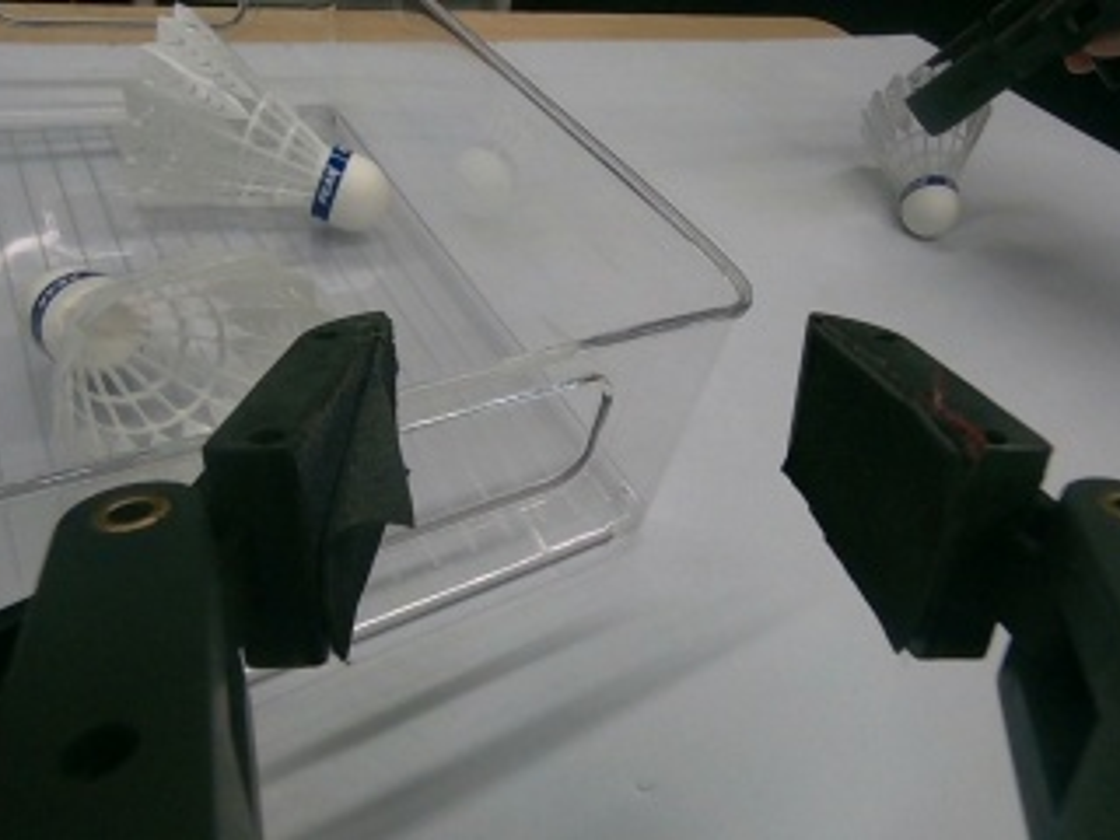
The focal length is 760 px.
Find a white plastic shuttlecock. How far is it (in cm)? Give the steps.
Pixel: (918, 159)
Edge pixels: (861, 133), (965, 165)
Span in pixels = √((965 - 861)² + (165 - 133)²) = 109 px
Real span ≈ 5.4 cm
Distance from the camera = focal length · real span / span in pixels = 760 · 5.4 / 109 = 37.7 cm
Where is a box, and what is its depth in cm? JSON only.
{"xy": [561, 299], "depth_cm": 22.6}
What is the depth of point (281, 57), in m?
0.333
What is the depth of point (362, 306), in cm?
25.1
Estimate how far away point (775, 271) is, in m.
0.324
